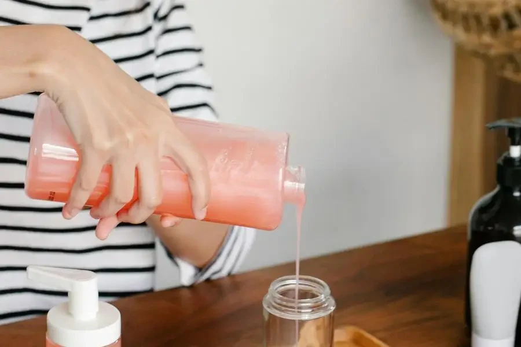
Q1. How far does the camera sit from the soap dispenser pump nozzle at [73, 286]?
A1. about 66.3 cm

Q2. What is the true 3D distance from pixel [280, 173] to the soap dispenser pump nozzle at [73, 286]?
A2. about 17.7 cm

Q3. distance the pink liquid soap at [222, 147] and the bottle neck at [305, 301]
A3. about 13.3 cm

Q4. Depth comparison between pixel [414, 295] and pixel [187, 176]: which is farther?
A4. pixel [414, 295]

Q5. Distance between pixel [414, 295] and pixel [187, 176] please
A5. about 30.5 cm

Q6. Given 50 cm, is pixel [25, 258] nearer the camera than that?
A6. no

